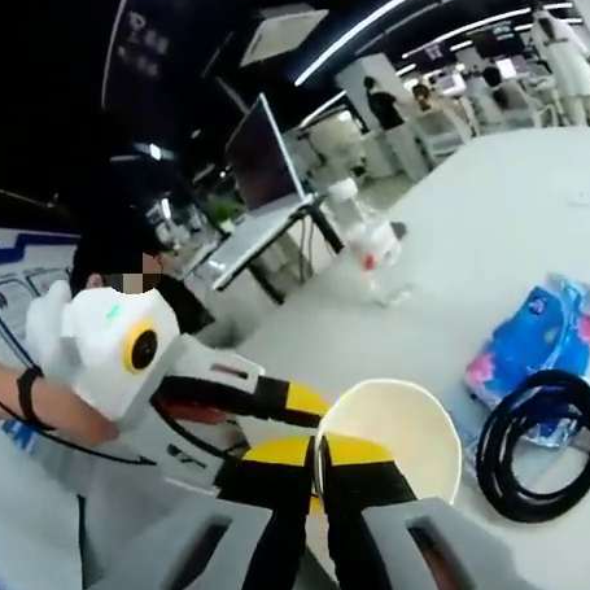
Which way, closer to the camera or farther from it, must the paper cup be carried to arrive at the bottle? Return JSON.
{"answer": "farther"}
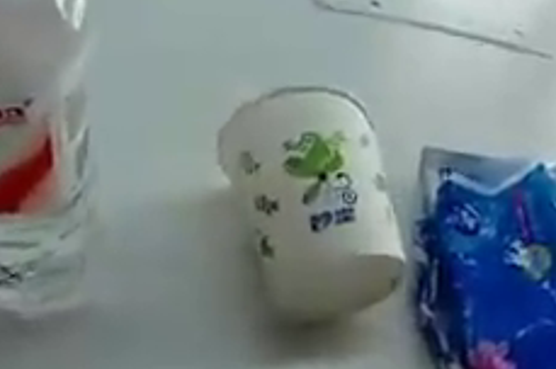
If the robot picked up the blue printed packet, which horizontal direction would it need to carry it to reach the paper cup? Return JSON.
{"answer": "left"}
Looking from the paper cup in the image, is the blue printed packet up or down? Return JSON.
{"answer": "down"}
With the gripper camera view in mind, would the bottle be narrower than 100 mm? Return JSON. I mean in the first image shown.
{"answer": true}
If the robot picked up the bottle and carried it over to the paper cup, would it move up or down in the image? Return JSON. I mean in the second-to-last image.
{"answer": "down"}
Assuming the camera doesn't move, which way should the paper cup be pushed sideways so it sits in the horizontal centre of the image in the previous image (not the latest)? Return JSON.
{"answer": "left"}
